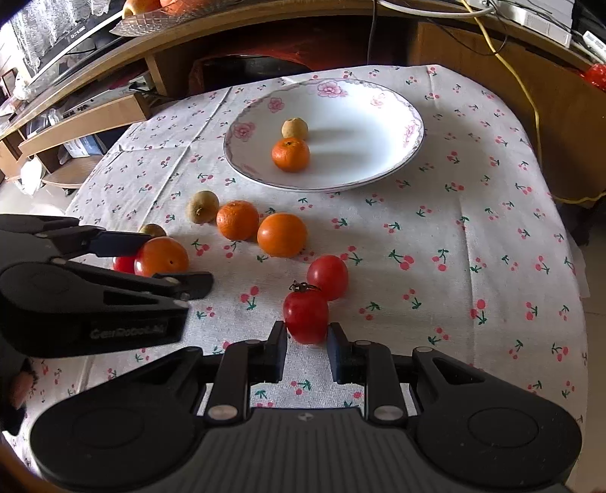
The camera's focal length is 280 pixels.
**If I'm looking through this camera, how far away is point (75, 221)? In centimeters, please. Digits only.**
14.8

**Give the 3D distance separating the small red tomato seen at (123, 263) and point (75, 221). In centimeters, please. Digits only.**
5.2

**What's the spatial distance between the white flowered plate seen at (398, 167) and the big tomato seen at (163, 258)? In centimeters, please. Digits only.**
17.9

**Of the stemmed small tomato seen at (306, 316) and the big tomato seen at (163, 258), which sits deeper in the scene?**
big tomato

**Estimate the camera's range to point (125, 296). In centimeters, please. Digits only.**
9.9

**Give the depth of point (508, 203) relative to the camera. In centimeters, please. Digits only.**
19.7

